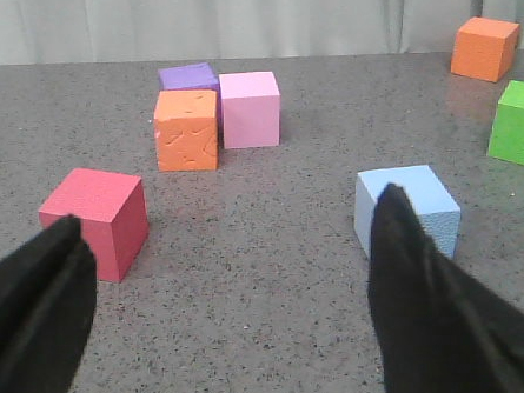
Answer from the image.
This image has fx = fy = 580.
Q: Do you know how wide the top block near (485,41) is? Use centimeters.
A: 7.6cm
